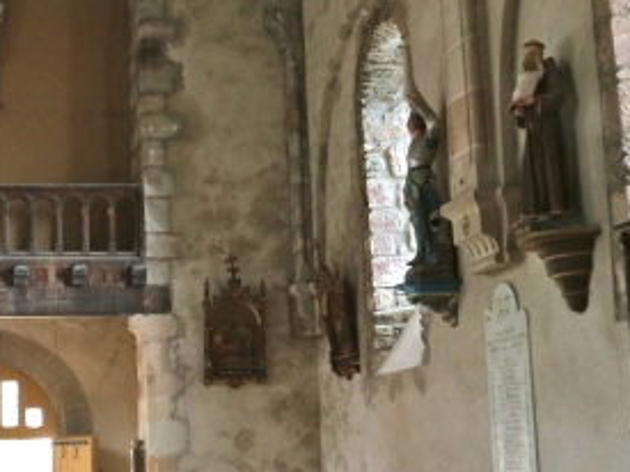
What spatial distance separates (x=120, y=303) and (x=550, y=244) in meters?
5.58

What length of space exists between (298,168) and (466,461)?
416 centimetres

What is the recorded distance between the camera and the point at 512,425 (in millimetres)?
8509

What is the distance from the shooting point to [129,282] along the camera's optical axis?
12.4 metres

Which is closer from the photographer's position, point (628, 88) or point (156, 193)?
point (628, 88)

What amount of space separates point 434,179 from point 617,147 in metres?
2.21

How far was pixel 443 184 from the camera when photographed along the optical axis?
952 centimetres

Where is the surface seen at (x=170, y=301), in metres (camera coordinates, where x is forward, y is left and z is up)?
(12.39, 1.26, -0.57)

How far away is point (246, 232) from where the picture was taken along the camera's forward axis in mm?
12670

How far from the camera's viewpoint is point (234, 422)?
40.5 ft

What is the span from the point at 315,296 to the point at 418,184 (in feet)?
9.84

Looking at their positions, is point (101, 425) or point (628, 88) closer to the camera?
point (628, 88)

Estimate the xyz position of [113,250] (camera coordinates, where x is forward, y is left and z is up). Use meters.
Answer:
(12.45, 1.78, -0.13)

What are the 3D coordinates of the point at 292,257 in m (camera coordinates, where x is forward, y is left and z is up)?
(12.61, 0.21, -0.19)

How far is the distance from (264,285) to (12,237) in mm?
2281

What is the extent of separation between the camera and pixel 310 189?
12.6 metres

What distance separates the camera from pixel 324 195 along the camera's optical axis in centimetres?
1232

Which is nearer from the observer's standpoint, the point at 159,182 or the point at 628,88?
the point at 628,88

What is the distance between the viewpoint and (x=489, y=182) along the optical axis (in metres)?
8.67

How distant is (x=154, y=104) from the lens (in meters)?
12.6

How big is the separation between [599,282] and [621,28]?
1.30 meters
